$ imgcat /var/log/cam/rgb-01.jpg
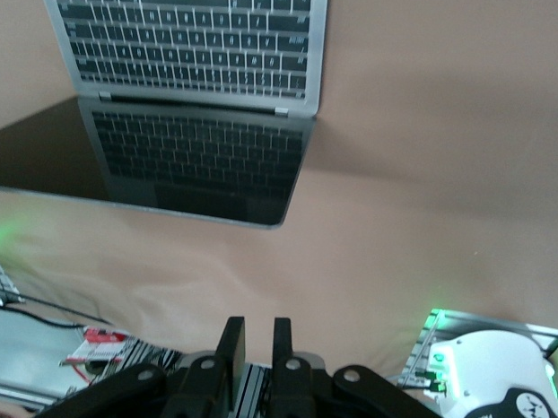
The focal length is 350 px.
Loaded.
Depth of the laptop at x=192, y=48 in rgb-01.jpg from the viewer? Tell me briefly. 372 millimetres or so.
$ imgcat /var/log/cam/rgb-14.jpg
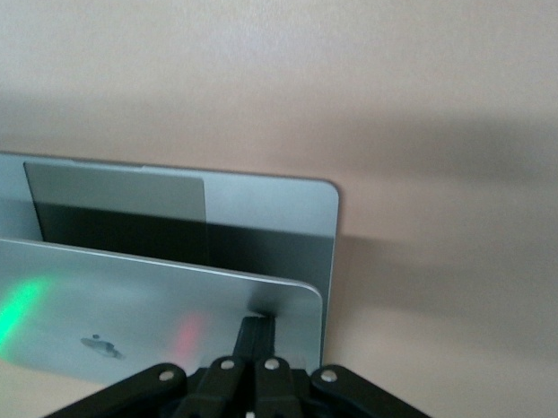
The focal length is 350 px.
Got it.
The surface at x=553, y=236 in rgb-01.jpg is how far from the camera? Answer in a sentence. It's about 423 millimetres away.
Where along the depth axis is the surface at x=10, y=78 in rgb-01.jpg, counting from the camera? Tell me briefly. Maybe 446 millimetres.
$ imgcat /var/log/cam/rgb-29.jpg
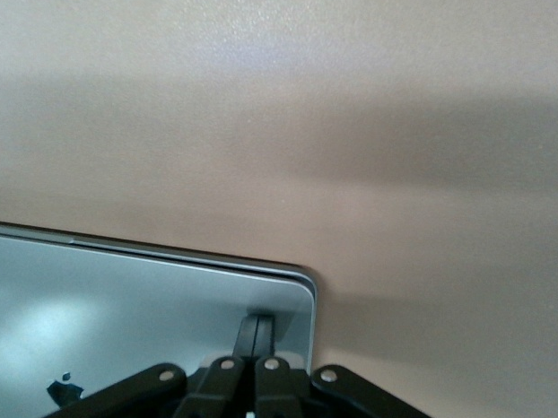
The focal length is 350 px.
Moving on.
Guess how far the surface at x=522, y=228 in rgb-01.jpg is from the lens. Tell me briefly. Estimated at 425 millimetres.
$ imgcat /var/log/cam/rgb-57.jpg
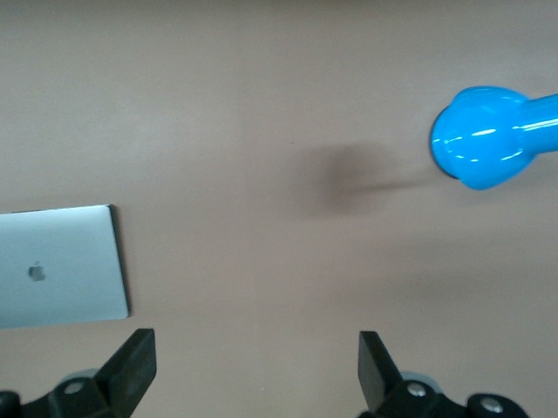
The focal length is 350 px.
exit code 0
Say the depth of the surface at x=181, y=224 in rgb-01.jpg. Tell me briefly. 537 millimetres or so.
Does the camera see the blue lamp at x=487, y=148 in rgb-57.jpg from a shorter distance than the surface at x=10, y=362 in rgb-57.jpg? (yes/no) yes
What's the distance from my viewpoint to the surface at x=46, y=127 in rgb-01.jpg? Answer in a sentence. I'd estimate 342 millimetres.
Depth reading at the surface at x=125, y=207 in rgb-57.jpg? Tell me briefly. 621 millimetres from the camera.
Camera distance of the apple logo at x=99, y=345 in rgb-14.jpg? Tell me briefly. Approximately 214 millimetres.
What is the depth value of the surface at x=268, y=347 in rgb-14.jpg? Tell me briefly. 131 millimetres from the camera.
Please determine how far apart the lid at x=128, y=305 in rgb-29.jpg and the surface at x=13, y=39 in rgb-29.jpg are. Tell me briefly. Approximately 134 millimetres.
